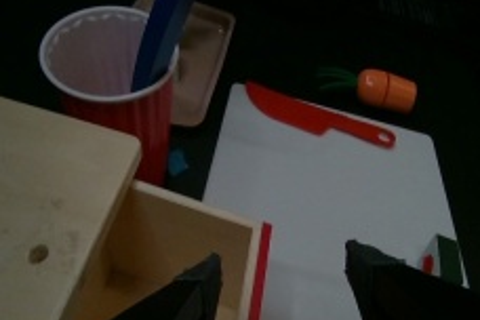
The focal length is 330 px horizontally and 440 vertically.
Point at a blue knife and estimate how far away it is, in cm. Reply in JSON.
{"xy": [169, 11], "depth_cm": 19.5}
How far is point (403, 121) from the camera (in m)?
0.434
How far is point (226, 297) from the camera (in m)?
0.247
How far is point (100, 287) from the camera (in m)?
0.236
